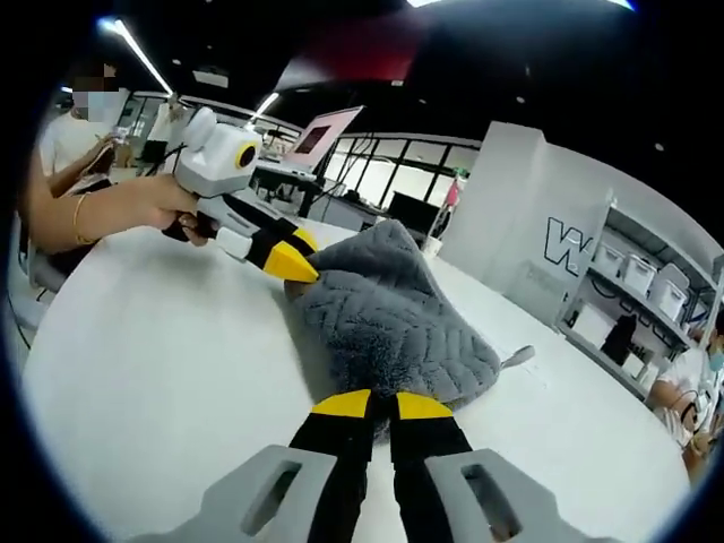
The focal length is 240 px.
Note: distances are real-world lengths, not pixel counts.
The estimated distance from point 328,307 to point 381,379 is 8 cm.
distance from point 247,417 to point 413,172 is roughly 457 cm
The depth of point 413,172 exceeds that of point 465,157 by 78 cm.
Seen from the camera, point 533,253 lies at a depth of 219 cm.
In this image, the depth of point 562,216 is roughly 193 cm.
